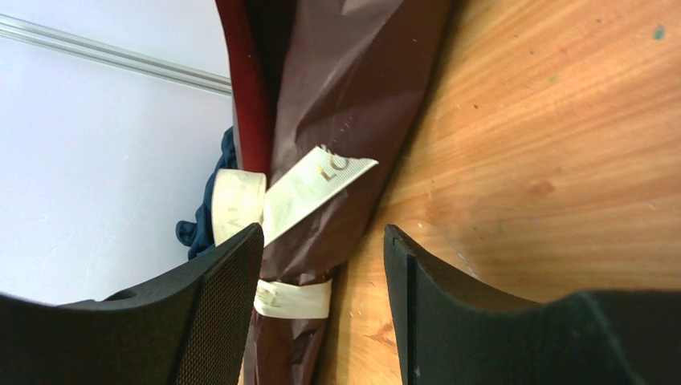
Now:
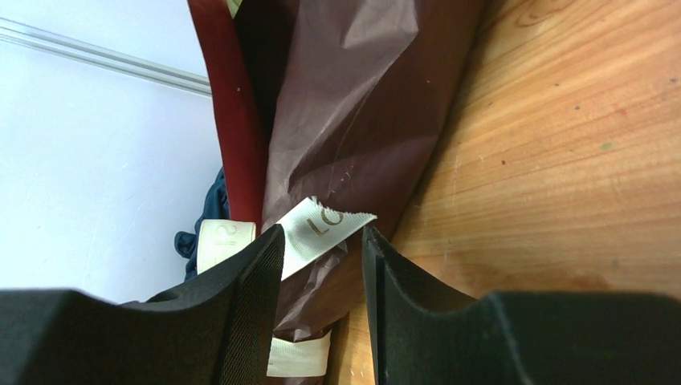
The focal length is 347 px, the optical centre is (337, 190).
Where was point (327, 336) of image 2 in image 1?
[328, 283]
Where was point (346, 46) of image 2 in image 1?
[344, 12]
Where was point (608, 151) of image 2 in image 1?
[554, 83]
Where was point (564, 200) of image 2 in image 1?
[522, 128]
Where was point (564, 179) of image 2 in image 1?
[522, 111]
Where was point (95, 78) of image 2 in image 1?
[93, 72]
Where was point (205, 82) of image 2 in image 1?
[202, 75]
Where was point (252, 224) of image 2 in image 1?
[262, 175]
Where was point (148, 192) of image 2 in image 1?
[149, 183]
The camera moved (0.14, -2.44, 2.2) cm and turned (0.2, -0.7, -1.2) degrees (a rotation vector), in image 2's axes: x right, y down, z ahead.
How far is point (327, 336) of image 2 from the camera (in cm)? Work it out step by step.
Same point in image 1: (328, 283)
Lens distortion: small
With the camera's turn undone = (328, 283) rotated by (-0.2, 0.7, 1.2) degrees = (330, 284)
Parallax in y = 284 - 336 = -52 px
Pixels from centre = 284 - 190 = 94 px
Depth = (focal length * move down - pixels from centre * move ahead) / parallax = (347 * (-2.44) - 94 * 2.2) / (-52) = (-846.68 - 206.8) / (-52) = -1053.48 / (-52) = 20.3 cm
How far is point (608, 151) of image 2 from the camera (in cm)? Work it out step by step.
Same point in image 1: (554, 83)
Lens distortion: small
With the camera's turn undone = (554, 83) rotated by (-0.2, 0.7, 1.2) degrees = (562, 88)
Parallax in y = 88 - 151 = -63 px
Pixels from centre = 88 - 190 = -102 px
Depth = (focal length * move down - pixels from centre * move ahead) / parallax = (347 * (-2.44) - (-102) * 2.2) / (-63) = (-846.68 - (-224.4)) / (-63) = -622.28 / (-63) = 9.9 cm
